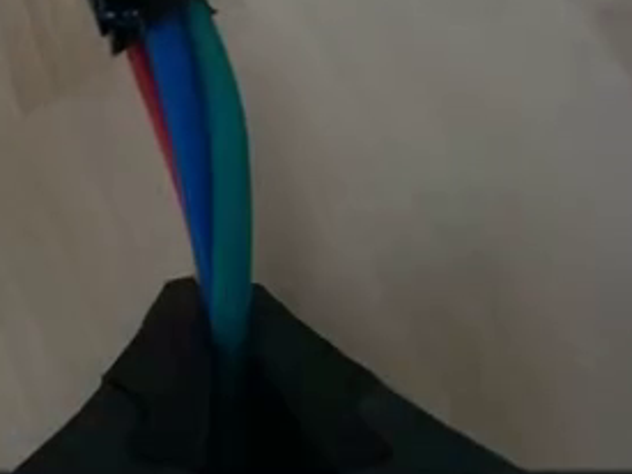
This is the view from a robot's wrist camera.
(1) Depth estimate for the surface at (359,318), please. Report lengths in mm. Just the number.
Solution: 112
(2) Depth estimate for the surface at (557,429), please. Report lengths in mm. Just the number.
Solution: 105
(3) What depth does the camera see the surface at (198,67) at? Report lengths in mm. Just the number.
Solution: 85
